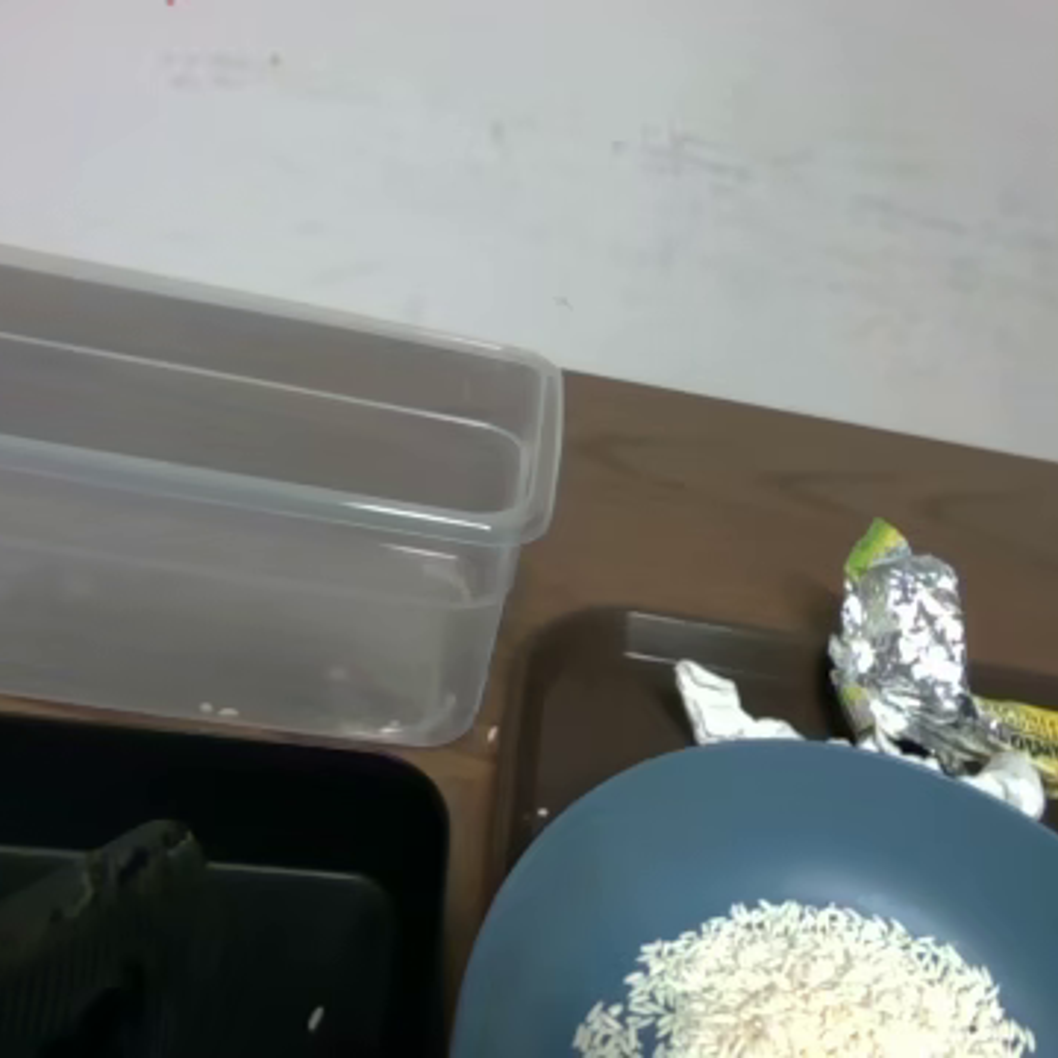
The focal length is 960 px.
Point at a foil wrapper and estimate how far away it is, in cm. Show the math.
Pixel: (894, 650)
Edge pixels: (837, 670), (966, 632)
Size in pixels = sqrt((966 - 837)**2 + (670 - 632)**2) = 134 px
True size ~ 5.4 cm
Distance from the camera = focal length * true size / size in pixels = 960 * 5.4 / 134 = 38.7 cm
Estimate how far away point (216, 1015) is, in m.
0.23
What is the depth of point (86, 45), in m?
0.50
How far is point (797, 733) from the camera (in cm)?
36.2
